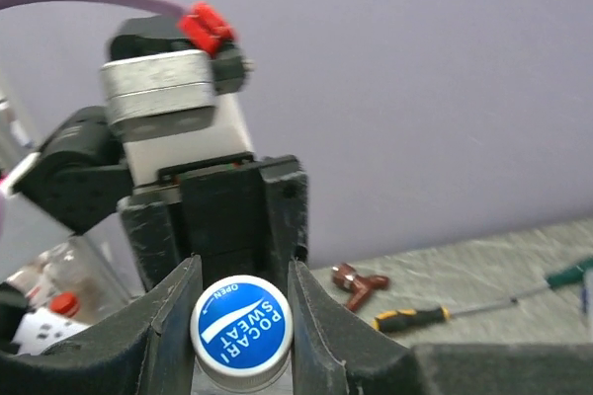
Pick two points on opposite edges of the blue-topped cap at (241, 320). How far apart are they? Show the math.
Actual span ≈ 3.0 cm
Edges: (241, 275), (241, 388)
Span in the image = 388 − 275 = 113 px
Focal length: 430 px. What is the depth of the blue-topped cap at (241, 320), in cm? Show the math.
Depth = focal length × actual span / span in the image = 430 × 3.0 / 113 = 11.4 cm
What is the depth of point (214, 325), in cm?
11.5
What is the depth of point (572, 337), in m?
0.538
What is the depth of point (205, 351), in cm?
11.3
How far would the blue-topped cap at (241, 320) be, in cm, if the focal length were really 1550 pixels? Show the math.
Depth = focal length × actual span / span in the image = 1550 × 3.0 / 113 = 41.2 cm
